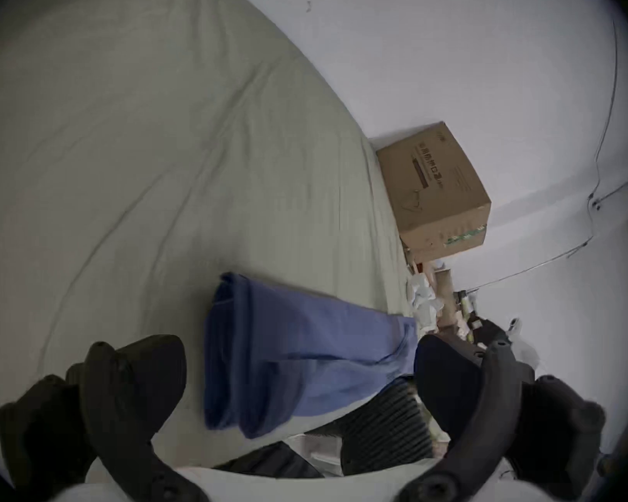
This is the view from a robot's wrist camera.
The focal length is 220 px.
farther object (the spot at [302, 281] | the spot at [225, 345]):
spot at [302, 281]
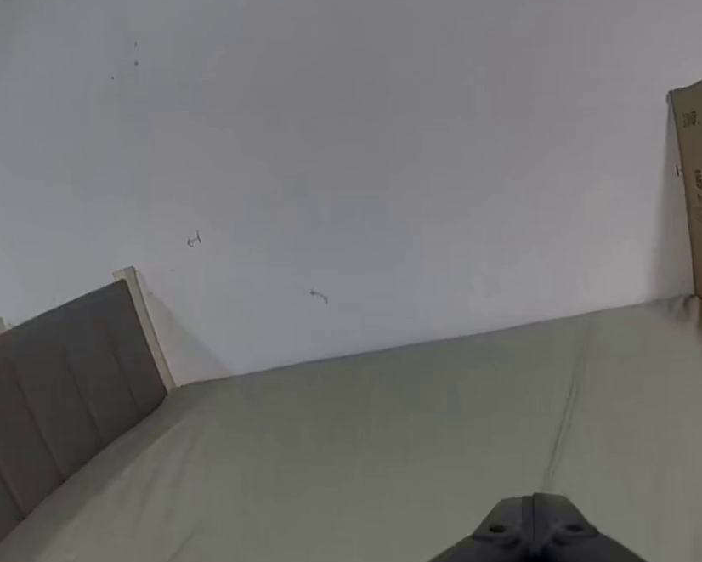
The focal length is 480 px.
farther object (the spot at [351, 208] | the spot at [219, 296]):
spot at [219, 296]
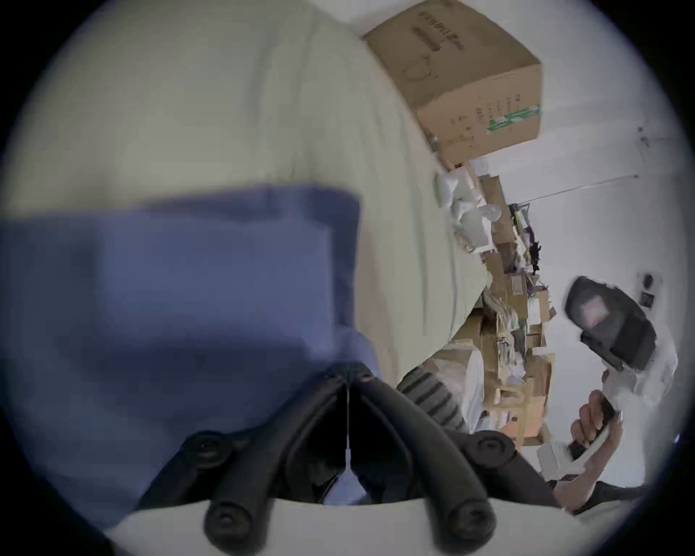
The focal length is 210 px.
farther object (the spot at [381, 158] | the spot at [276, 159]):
spot at [381, 158]
